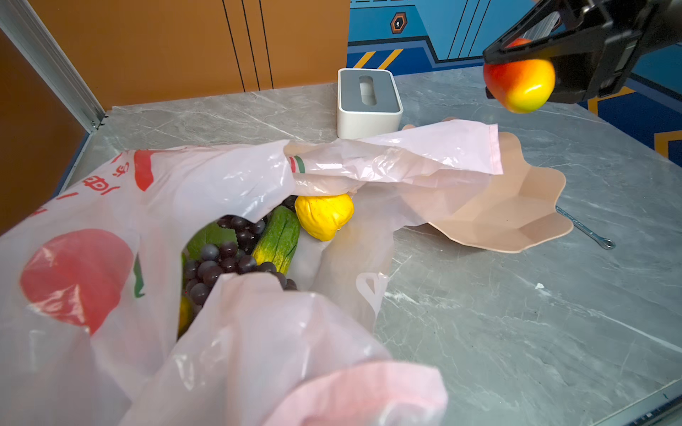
Measured from the camera, is pixel (166, 86) farther than pixel (458, 315)? (Y/N)
Y
Checking: how far is pixel (581, 371) from my camera right now in centimetres? Roughly is fine. Say it as you would aloud.
twenty-six centimetres
If I'm looking through this camera, how far away is pixel (574, 248) in centimetres? Roughly is fine. Say it as you would aloud.
thirty-six centimetres
Between pixel (519, 309) and pixel (393, 72), what's closest to the camera?
pixel (519, 309)
I want to know how far pixel (458, 315) is from pixel (393, 72). (in centimetres) Roughly is fine. Say it as you would aloud.
sixty-four centimetres
Measure the straight-line distance from pixel (581, 371) to pixel (574, 248). (in centimetres) Roughly is fine. Say it as you would aloud.
seventeen centimetres
